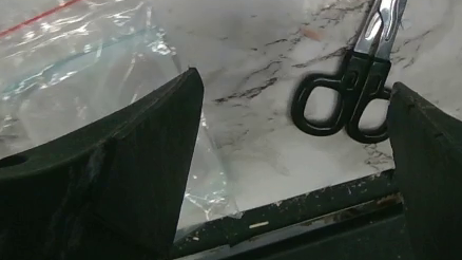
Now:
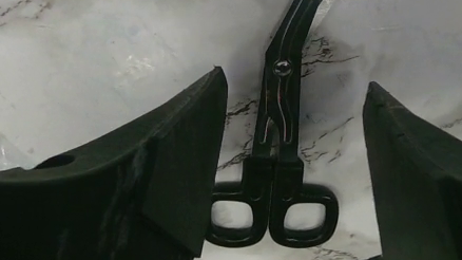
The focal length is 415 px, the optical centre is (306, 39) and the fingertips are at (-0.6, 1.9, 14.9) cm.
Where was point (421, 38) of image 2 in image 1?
out of view
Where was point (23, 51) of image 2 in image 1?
out of view
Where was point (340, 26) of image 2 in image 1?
out of view
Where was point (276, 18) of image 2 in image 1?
out of view
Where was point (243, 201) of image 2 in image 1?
[337, 90]
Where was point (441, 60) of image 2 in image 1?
out of view
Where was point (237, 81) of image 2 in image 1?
out of view
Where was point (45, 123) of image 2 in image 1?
out of view
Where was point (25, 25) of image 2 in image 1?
out of view
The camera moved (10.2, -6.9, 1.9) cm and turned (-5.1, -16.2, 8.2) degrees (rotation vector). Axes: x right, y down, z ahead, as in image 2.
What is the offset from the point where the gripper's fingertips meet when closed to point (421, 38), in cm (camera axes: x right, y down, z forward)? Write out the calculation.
In image 1: out of view, so can't triangulate
Estimated depth ≈ 16.2 cm
Right of the camera = (x - centre x) × depth / focal length = (421 - 306) × 16.2 / 415 = 4.5 cm
Down from the camera = (y - centre y) × depth / focal length = (38 - 39) × 16.2 / 415 = 0.0 cm
From the fingertips = (right, down, depth) - fingertips = (4.5, 0.0, 16.2) - (-0.6, 1.9, 14.9) = (5.1, -1.9, 1.3) cm
Between the fingers? no
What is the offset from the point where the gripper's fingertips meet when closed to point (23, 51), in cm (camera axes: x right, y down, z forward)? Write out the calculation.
In image 1: out of view, so can't triangulate
Estimated depth ≈ 15.1 cm
Right of the camera = (x - centre x) × depth / focal length = (23 - 306) × 15.1 / 415 = -10.3 cm
Down from the camera = (y - centre y) × depth / focal length = (51 - 39) × 15.1 / 415 = 0.4 cm
From the fingertips = (right, down, depth) - fingertips = (-10.3, 0.4, 15.1) - (-0.6, 1.9, 14.9) = (-9.7, -1.5, 0.2) cm
Between the fingers? no
